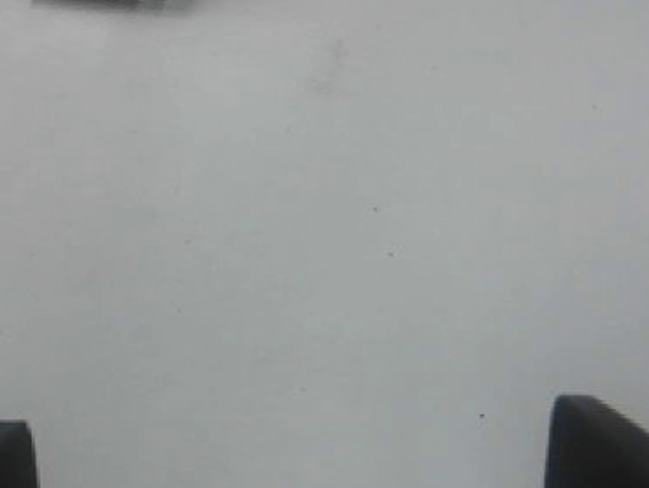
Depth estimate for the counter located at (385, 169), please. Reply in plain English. Along the camera's viewing axis, the counter located at (385, 169) is 44.1 centimeters out.
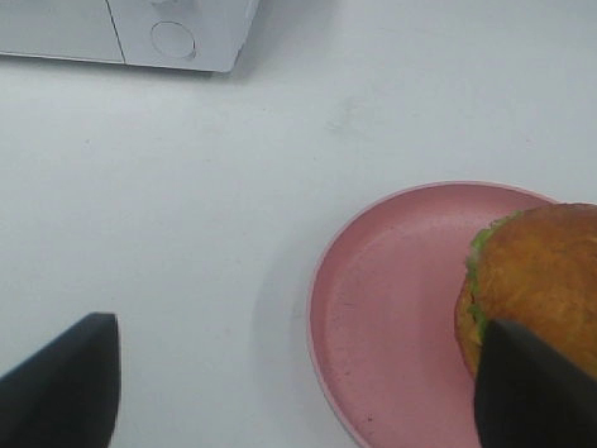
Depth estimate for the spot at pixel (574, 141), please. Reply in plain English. Along the camera's viewing axis, the spot at pixel (574, 141) is 46.3 centimeters out.
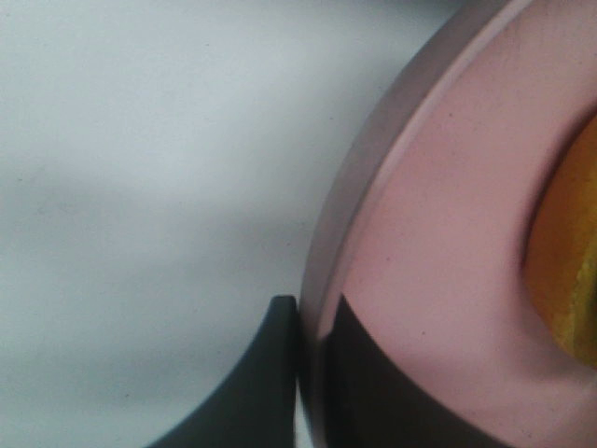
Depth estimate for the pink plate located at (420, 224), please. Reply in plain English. Along the camera's viewing axis, the pink plate located at (420, 224) is 12.6 centimeters out.
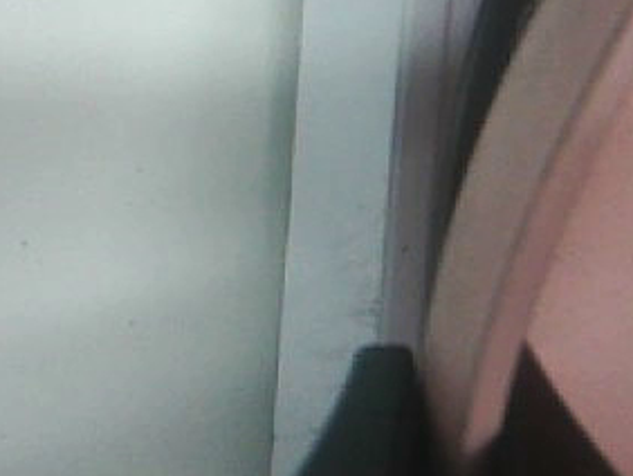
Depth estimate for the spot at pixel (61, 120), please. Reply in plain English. Along the camera's viewing axis, the spot at pixel (61, 120) is 17.9 centimeters out.
